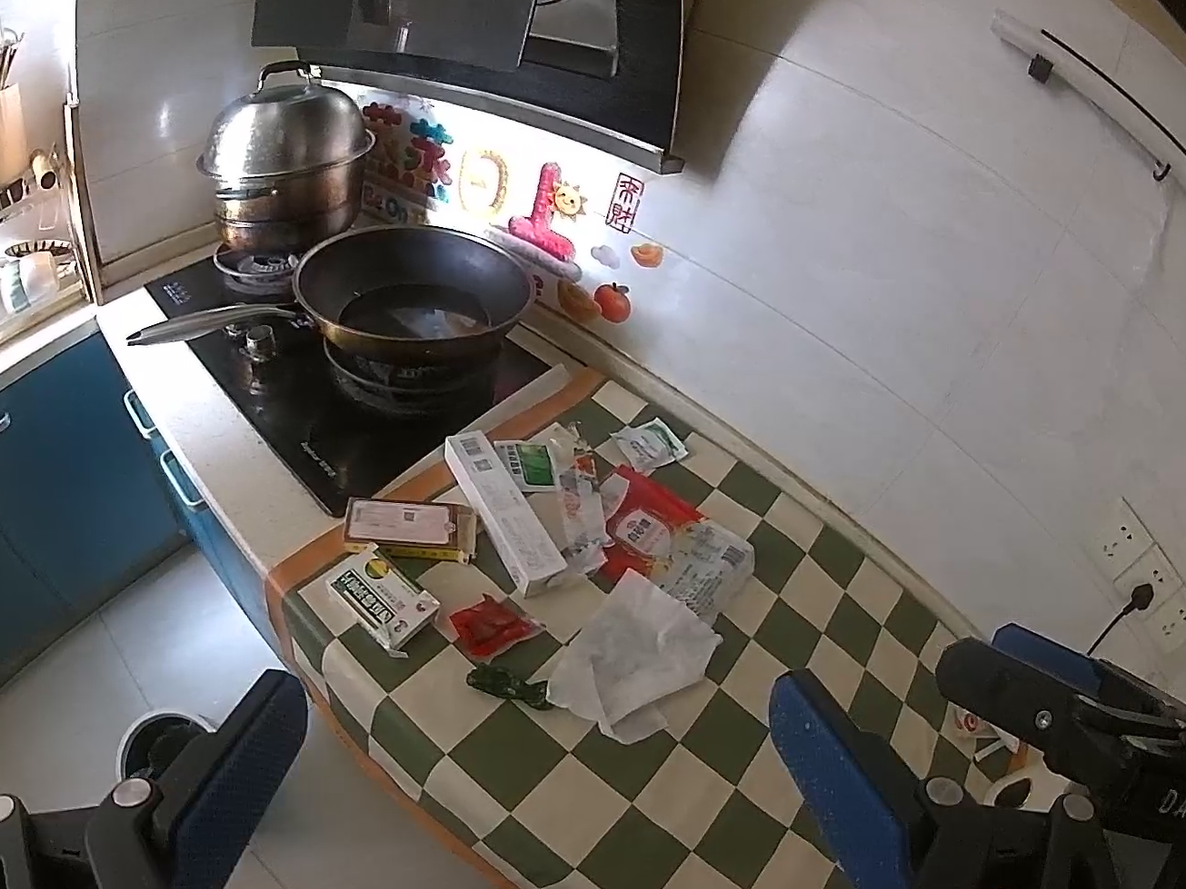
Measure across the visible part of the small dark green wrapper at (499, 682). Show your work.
Real span: about 8.2 cm
Edge pixels: (469, 672), (547, 698)
Span in the image = sqrt((547 - 469)^2 + (698 - 672)^2) = 82 px
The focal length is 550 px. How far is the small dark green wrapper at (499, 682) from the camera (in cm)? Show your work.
Depth = focal length * real span / span in the image = 550 * 8.2 / 82 = 55.0 cm
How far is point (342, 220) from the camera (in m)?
0.826
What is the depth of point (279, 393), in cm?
69.5
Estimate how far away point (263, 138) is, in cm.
62.8
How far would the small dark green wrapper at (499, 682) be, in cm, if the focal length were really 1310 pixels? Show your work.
Depth = focal length * real span / span in the image = 1310 * 8.2 / 82 = 131.0 cm
